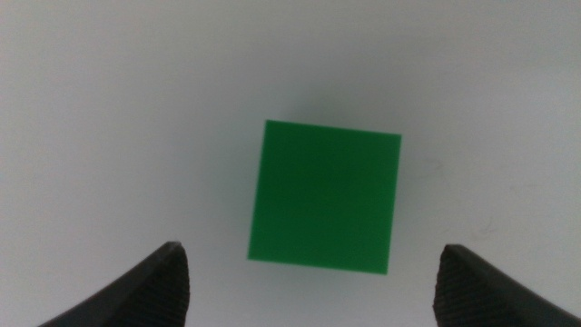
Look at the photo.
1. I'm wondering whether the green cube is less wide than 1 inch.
no
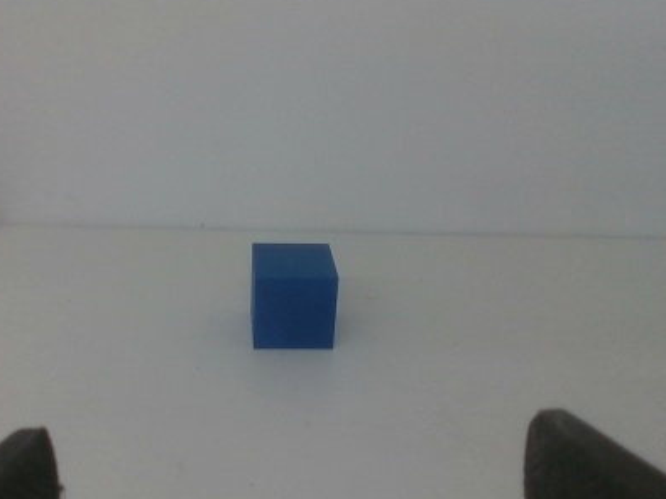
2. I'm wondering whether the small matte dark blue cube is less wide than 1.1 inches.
no
